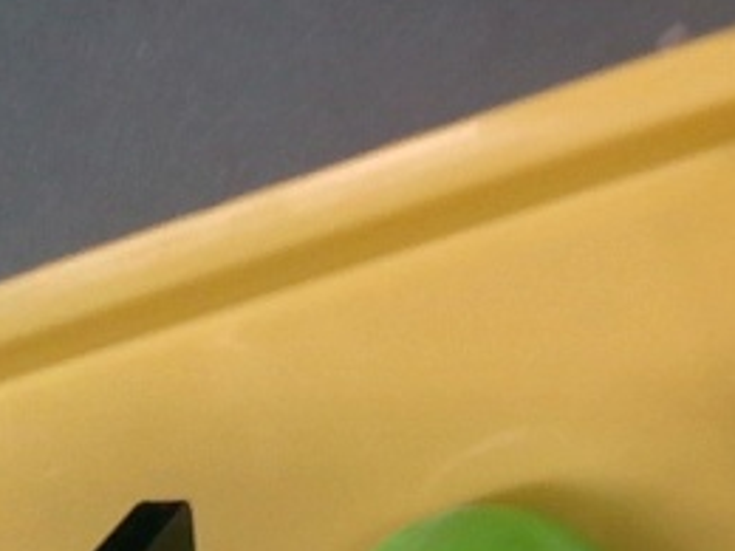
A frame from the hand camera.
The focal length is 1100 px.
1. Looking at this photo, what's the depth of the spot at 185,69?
It's roughly 0.288 meters from the lens.
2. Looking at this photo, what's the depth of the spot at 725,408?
It's roughly 0.256 meters from the lens.
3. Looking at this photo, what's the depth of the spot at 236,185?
It's roughly 0.288 meters from the lens.
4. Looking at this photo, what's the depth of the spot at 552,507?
It's roughly 0.273 meters from the lens.
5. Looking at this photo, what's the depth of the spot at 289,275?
It's roughly 0.278 meters from the lens.
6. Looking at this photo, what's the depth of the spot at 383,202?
It's roughly 0.250 meters from the lens.
